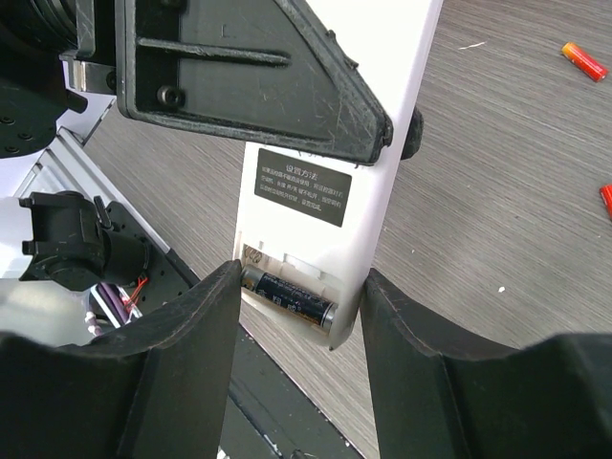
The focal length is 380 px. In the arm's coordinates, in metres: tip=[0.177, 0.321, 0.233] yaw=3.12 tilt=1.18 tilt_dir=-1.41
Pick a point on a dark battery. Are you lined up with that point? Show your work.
Dark battery: pixel (313, 308)
Spot straight below the gripper: (300, 274)
Offset right in the picture ≈ 0.012 m
Offset up in the picture ≈ -0.014 m
Picture right, in the arm's axes = (cos(yaw), sin(yaw)) = (cos(3.12), sin(3.12)) = (-1.000, 0.022)
Picture up, in the arm's axes = (-sin(yaw), cos(yaw)) = (-0.022, -1.000)
Move = offset right × picture right + offset up × picture up = 0.012 × (-1.000, 0.022) + (-0.014) × (-0.022, -1.000) = (-0.012, 0.014) m
Goal = tip + move = (0.177, 0.321) + (-0.012, 0.014) = (0.165, 0.335) m
Length of the move = √((-0.012)² + 0.014²) = 0.018 m
Lined up (within 0.02 m)? 0.018 < 0.02, so yes
